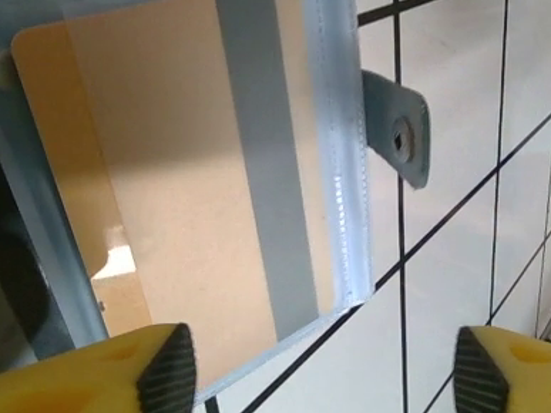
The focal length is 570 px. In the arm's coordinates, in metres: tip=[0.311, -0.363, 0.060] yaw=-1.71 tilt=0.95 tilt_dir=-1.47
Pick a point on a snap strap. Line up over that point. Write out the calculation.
Snap strap: at (396, 133)
Going straight down, the gripper lands at: (180, 286)
Gap right in the image ≈ 0.056 m
Gap up in the image ≈ 0.023 m
Image right, in the arm's axes = (cos(yaw), sin(yaw)) = (cos(-1.71), sin(-1.71)) = (-0.139, -0.990)
Image up, in the arm's axes = (-sin(yaw), cos(yaw)) = (0.990, -0.139)
Move = gap right · image right + gap up · image up = 0.056 · (-0.139, -0.990) + 0.023 · (0.990, -0.139) = (0.015, -0.059) m
New position = tip + move = (0.311, -0.363) + (0.015, -0.059) = (0.326, -0.422) m
Distance to move = √(0.015² + (-0.059)²) = 0.061 m
Lined up before the move (within 0.02 m)? 0.061 ≥ 0.02, so no
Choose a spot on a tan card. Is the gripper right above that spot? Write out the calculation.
Tan card: at (163, 170)
Going straight down, the gripper lands at: (180, 286)
Gap right in the image ≈ -0.003 m
Gap up in the image ≈ 0.026 m
Image right, in the arm's axes = (cos(yaw), sin(yaw)) = (cos(-1.71), sin(-1.71)) = (-0.139, -0.990)
Image up, in the arm's axes = (-sin(yaw), cos(yaw)) = (0.990, -0.139)
Move = gap right · image right + gap up · image up = -0.003 · (-0.139, -0.990) + 0.026 · (0.990, -0.139) = (0.026, -0.001) m
New position = tip + move = (0.311, -0.363) + (0.026, -0.001) = (0.337, -0.364) m
Distance to move = √(0.026² + (-0.001)²) = 0.026 m
Lined up (within 0.02 m)? 0.026 ≥ 0.02, so no
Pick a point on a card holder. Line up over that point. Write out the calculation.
Card holder: at (333, 57)
Going straight down, the gripper lands at: (180, 286)
Gap right in the image ≈ 0.040 m
Gap up in the image ≈ 0.043 m
Image right, in the arm's axes = (cos(yaw), sin(yaw)) = (cos(-1.71), sin(-1.71)) = (-0.139, -0.990)
Image up, in the arm's axes = (-sin(yaw), cos(yaw)) = (0.990, -0.139)
Move = gap right · image right + gap up · image up = 0.040 · (-0.139, -0.990) + 0.043 · (0.990, -0.139) = (0.037, -0.046) m
New position = tip + move = (0.311, -0.363) + (0.037, -0.046) = (0.348, -0.409) m
Distance to move = √(0.037² + (-0.046)²) = 0.059 m
Lined up before the move (within 0.02 m)? 0.059 ≥ 0.02, so no
